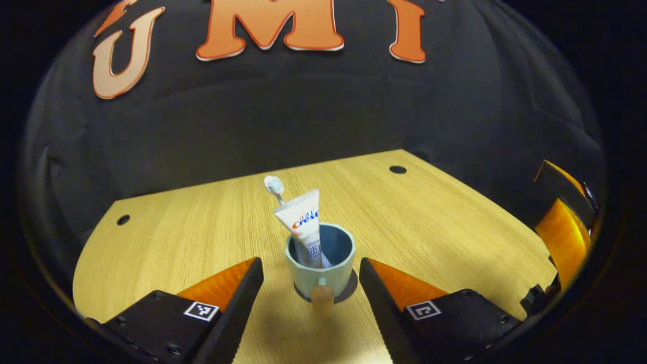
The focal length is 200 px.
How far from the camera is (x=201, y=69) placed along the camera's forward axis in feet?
1.079

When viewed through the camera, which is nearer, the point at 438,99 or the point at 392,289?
the point at 392,289

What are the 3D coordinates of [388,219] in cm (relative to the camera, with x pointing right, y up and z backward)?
(14.4, -9.4, -41.2)

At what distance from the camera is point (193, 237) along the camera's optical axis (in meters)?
0.354

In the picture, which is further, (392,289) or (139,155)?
(139,155)

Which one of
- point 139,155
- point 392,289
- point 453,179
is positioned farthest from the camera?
point 453,179

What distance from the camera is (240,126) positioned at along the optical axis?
464 millimetres

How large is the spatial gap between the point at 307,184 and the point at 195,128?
0.355m

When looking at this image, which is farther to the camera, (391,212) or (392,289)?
(391,212)

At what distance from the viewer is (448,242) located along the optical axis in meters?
0.339

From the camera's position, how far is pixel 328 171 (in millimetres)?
611

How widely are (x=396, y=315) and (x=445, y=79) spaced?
0.776m

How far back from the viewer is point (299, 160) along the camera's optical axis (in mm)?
593

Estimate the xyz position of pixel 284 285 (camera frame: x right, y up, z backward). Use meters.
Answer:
(-0.059, -0.192, -0.275)

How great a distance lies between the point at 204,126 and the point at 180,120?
0.242ft

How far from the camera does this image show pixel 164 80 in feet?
0.981

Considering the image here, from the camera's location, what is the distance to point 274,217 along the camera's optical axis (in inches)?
16.96

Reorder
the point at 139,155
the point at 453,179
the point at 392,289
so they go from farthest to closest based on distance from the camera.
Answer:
the point at 453,179, the point at 139,155, the point at 392,289

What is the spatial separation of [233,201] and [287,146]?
233 millimetres

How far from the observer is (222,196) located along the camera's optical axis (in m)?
0.502

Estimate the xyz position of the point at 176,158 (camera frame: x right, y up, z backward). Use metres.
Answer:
(-0.412, 0.075, -0.439)

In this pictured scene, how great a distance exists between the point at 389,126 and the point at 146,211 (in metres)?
0.866

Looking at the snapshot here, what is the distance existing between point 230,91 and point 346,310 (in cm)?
55.9
